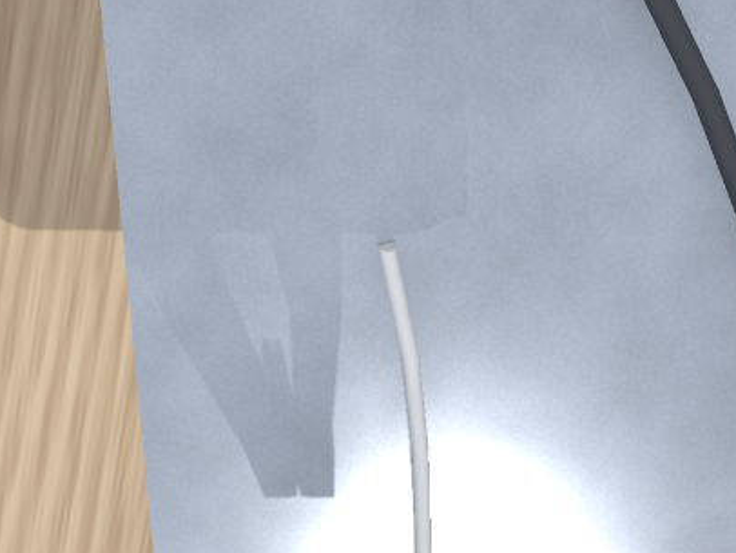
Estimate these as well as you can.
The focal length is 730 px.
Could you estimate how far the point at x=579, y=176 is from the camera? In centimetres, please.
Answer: 16.2 cm.
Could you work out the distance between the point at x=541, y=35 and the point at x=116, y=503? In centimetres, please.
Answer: 14.6 cm.
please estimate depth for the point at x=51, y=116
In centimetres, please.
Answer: 15.8 cm.
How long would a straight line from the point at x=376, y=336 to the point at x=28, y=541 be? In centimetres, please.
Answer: 9.9 cm.
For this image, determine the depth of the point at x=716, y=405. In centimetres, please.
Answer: 17.4 cm.
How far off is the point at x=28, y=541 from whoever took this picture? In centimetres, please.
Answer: 17.9 cm.
